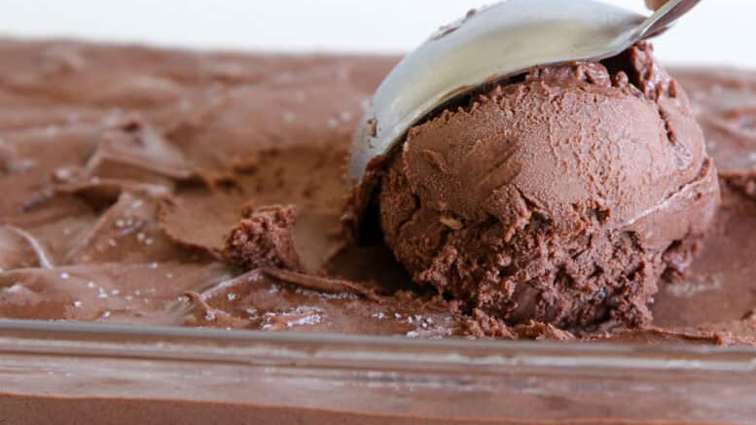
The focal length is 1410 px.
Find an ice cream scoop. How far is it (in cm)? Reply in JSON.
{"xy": [555, 195], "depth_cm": 21.5}
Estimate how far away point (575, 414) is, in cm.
19.9
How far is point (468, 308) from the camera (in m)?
0.221
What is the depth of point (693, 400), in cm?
19.9
